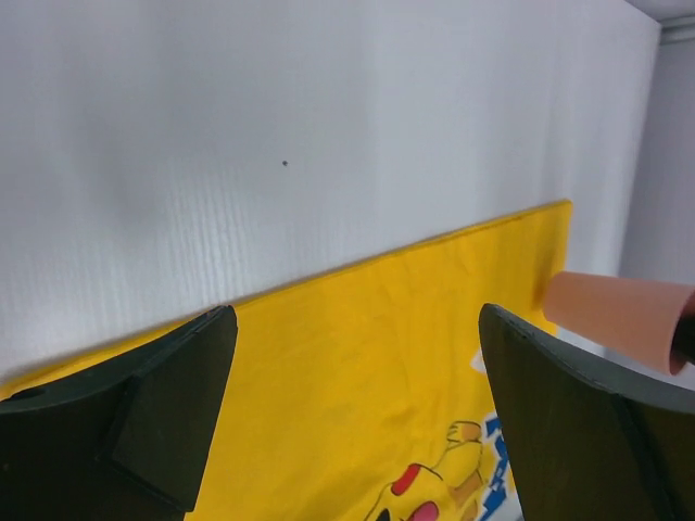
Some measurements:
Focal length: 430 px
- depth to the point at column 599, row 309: 41.6 centimetres
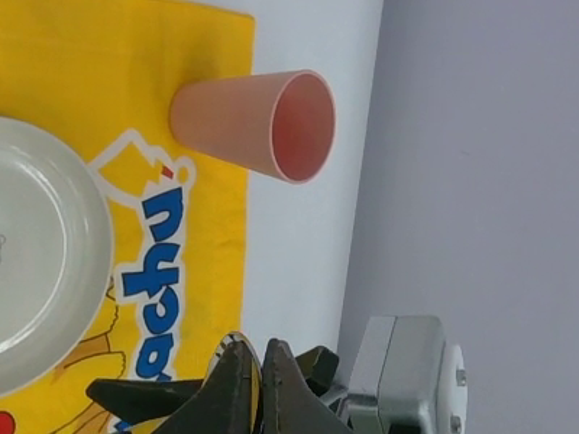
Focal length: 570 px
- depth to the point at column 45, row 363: 41.5 centimetres
